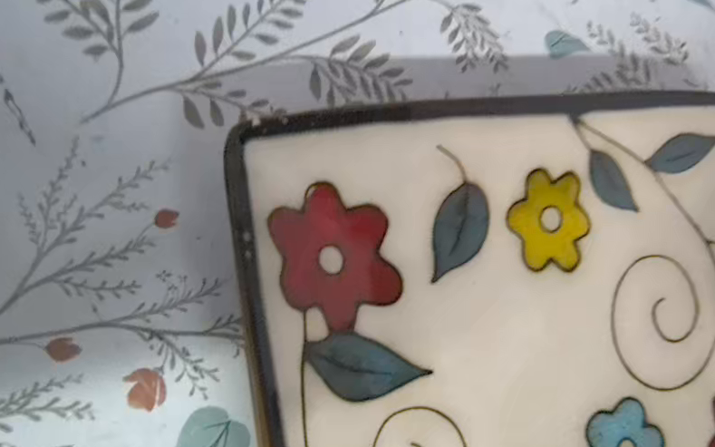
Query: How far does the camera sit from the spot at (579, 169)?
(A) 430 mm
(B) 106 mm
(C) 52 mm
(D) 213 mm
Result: (D)
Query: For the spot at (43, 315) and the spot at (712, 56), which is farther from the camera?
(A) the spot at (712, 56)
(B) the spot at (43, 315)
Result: (A)
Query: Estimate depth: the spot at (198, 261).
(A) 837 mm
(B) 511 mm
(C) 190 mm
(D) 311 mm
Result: (C)
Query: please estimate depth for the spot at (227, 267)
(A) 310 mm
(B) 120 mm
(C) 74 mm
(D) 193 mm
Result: (D)
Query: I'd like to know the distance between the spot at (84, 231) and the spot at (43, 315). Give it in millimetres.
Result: 25 mm
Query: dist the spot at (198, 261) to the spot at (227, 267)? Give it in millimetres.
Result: 9 mm
